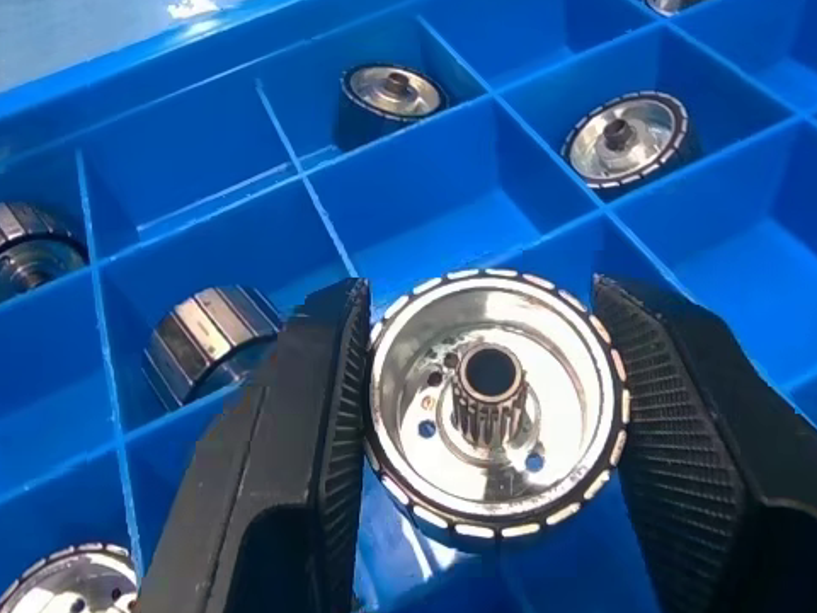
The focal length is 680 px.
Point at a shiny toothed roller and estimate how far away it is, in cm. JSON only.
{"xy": [499, 397], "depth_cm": 8.4}
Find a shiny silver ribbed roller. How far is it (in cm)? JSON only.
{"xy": [11, 247], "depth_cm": 17.8}
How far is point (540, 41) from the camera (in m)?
0.244
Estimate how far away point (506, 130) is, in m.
0.189
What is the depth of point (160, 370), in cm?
15.2
